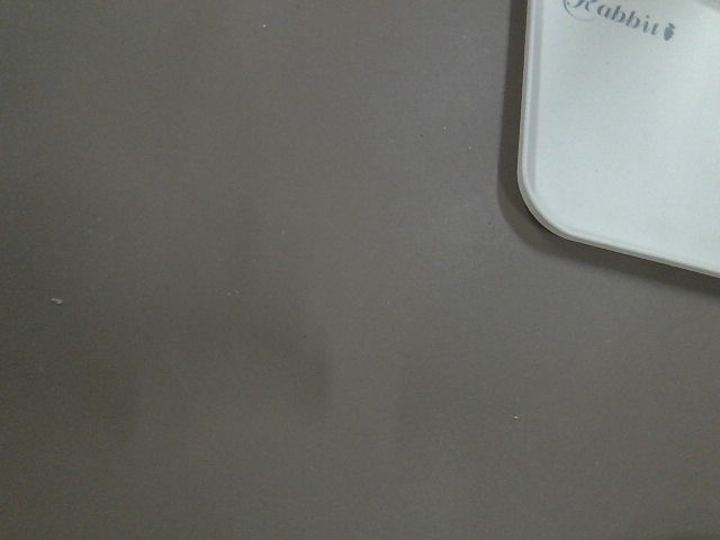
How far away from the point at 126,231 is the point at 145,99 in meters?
0.066

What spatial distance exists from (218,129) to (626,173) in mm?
235

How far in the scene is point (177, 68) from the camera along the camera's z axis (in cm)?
25.6

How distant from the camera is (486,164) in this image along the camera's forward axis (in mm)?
290

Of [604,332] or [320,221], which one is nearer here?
[320,221]

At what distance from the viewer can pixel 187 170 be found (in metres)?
0.245

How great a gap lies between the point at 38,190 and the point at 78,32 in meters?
0.082

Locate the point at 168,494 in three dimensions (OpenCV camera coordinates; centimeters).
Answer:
(-7.7, 8.8, 20.9)

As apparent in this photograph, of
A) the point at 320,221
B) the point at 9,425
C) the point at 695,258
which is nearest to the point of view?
the point at 9,425

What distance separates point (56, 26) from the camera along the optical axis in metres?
0.246

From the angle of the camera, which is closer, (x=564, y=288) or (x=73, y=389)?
(x=73, y=389)

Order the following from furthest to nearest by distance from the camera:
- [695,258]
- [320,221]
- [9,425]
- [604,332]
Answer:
[695,258], [604,332], [320,221], [9,425]

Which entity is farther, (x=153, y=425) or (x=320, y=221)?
(x=320, y=221)

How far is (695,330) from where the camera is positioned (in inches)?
11.77

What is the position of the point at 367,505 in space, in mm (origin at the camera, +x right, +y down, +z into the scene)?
(3, 101, 228)

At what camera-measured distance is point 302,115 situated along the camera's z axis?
268mm

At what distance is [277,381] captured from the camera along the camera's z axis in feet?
0.758

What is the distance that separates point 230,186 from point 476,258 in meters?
0.129

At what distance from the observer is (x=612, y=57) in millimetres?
334

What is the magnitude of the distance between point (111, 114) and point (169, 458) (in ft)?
0.513

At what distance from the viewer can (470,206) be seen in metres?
0.280

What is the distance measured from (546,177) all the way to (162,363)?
222 mm

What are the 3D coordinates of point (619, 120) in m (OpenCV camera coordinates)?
(0.159, -0.094, 0.322)
